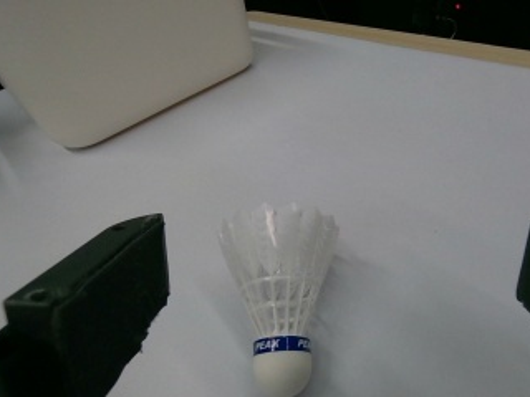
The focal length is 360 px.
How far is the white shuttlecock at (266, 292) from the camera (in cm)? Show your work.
Physical span ≈ 7.0 cm
Opposite edges: (253, 365), (283, 208)
Apparent span = √((283 − 253)² + (365 − 208)²) = 160 px
Distance from the camera = focal length × physical span / apparent span = 360 × 7.0 / 160 = 15.8 cm
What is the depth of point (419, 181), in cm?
24.9
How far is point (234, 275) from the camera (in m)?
0.173
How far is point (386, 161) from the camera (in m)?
0.271
